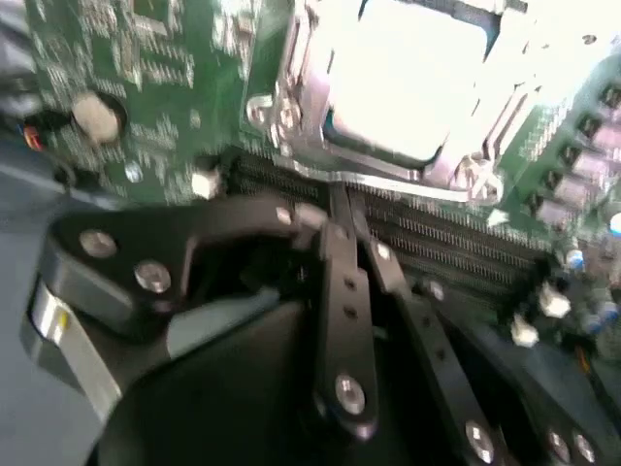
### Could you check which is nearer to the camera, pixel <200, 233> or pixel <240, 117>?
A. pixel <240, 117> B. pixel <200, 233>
B. pixel <200, 233>

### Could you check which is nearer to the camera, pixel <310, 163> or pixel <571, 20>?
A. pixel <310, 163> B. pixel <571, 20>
B. pixel <571, 20>

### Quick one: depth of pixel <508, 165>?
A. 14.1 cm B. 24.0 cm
A. 14.1 cm

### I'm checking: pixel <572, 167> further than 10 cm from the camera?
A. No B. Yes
B. Yes

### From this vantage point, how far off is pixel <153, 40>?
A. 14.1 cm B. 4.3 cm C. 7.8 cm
A. 14.1 cm

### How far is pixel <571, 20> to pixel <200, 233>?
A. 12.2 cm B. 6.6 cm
A. 12.2 cm

